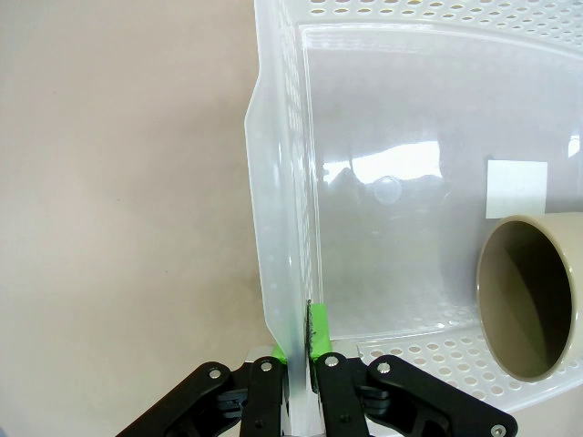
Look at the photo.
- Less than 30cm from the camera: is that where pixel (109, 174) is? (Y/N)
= Y
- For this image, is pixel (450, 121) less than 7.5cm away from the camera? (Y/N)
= N
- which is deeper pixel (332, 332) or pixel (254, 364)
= pixel (332, 332)
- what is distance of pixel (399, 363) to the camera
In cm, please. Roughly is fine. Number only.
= 9
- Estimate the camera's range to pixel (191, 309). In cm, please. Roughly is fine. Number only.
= 19
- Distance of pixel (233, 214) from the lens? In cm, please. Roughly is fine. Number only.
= 18
